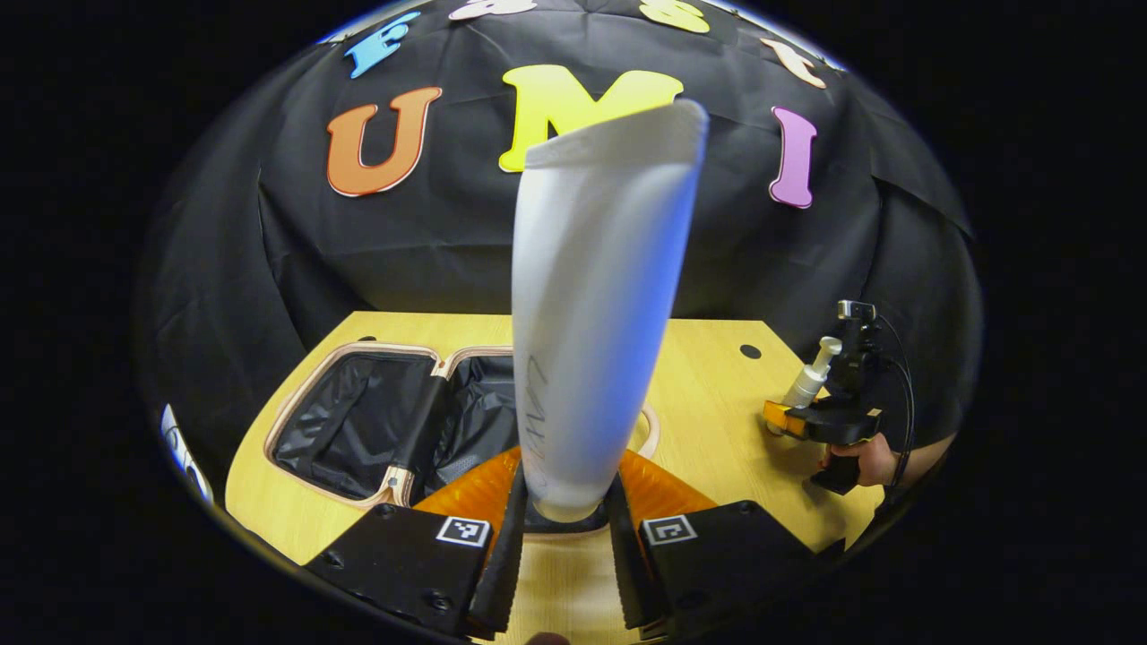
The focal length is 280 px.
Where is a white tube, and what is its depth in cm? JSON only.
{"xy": [595, 305], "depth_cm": 5.4}
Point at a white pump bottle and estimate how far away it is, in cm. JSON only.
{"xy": [806, 385], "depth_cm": 28.4}
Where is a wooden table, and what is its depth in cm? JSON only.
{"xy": [708, 421], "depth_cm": 37.6}
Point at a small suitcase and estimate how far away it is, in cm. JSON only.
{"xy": [375, 421], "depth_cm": 28.6}
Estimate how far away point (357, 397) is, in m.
0.313
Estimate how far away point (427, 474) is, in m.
0.237
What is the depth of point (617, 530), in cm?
6.8
